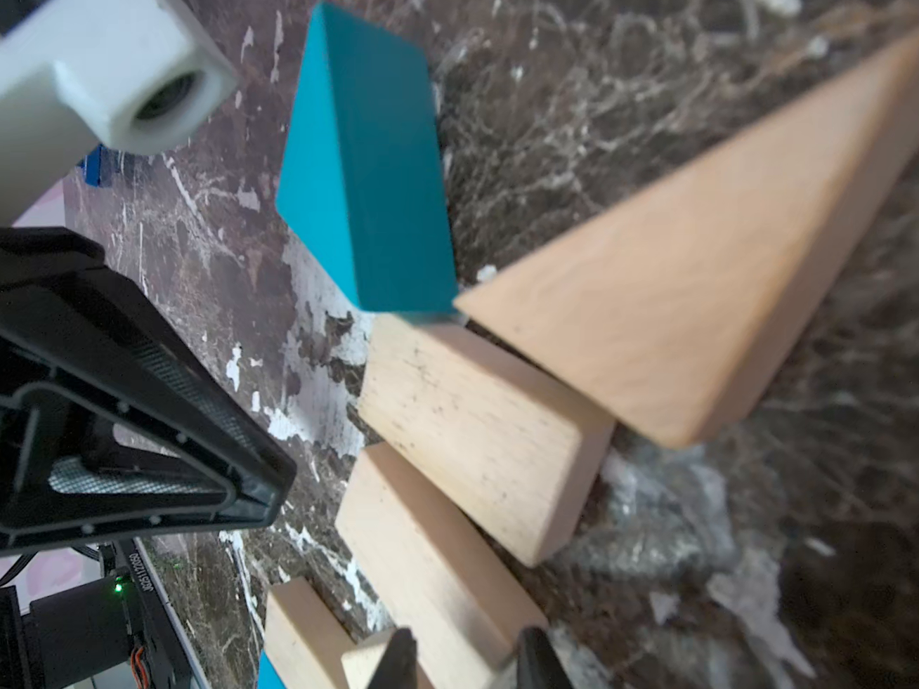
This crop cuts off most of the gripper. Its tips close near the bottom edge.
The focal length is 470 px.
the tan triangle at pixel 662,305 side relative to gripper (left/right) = Right.
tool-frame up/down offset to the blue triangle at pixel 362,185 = 0.079 meters up.
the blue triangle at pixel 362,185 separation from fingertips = 0.091 meters.
